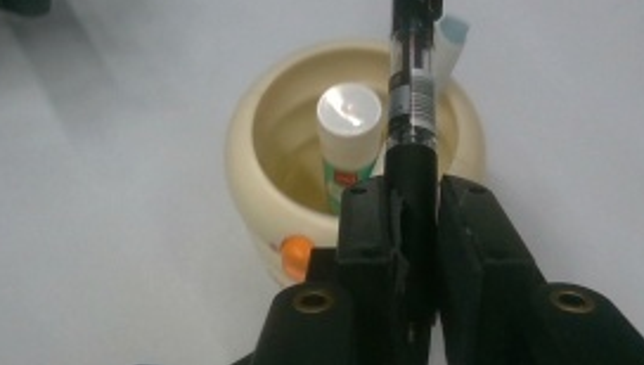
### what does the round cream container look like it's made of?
it looks like smooth ceramic or plastic.

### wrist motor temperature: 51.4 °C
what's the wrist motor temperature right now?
51.4 °C

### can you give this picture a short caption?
robot gripper over a cream pot

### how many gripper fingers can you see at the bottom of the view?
two

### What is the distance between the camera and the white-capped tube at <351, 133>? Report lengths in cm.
Around 19.3 cm

